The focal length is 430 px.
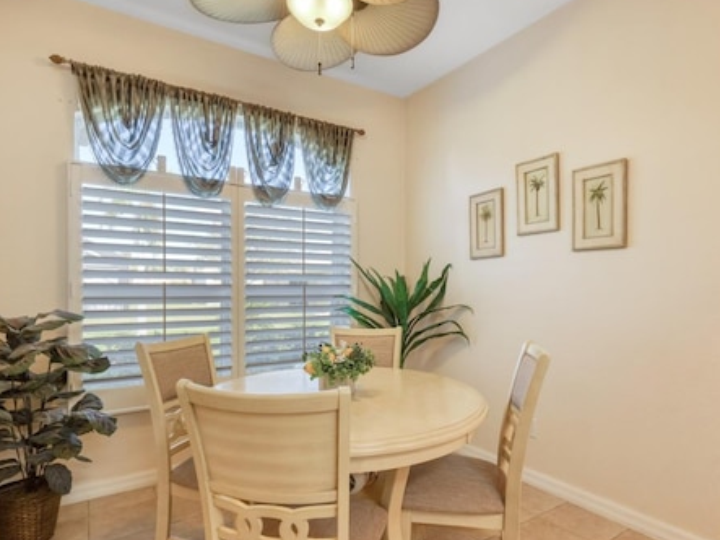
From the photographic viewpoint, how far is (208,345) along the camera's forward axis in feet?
6.87

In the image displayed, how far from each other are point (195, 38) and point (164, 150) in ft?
2.53

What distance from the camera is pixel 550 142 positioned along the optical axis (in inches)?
102

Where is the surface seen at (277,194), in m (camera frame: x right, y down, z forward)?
(-0.57, -0.51, 3.04)

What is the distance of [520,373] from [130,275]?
7.19 feet

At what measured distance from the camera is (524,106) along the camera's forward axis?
275cm

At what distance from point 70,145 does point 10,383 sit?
1347 mm

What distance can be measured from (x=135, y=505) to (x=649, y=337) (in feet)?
9.35

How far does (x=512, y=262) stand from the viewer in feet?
9.12

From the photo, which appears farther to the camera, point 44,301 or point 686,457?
point 44,301

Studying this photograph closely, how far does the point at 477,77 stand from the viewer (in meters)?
3.12

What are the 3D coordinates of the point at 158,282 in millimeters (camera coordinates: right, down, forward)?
(-1202, 82, 2627)

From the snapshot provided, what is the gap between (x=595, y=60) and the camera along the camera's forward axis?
7.81 ft

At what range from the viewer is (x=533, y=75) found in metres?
2.71

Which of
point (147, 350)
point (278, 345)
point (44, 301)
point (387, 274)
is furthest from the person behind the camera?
point (387, 274)

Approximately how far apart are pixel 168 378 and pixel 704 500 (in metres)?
2.44

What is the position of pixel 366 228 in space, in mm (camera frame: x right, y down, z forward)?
(61, -326, 3530)

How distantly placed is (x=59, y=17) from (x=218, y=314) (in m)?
1.87

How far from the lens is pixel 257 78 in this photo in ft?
10.2

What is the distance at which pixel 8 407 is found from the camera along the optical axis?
85.3 inches

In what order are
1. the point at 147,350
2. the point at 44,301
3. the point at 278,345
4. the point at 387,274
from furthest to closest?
the point at 387,274, the point at 278,345, the point at 44,301, the point at 147,350

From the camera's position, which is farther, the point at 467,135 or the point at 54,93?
the point at 467,135

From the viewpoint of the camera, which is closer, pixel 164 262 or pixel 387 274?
pixel 164 262
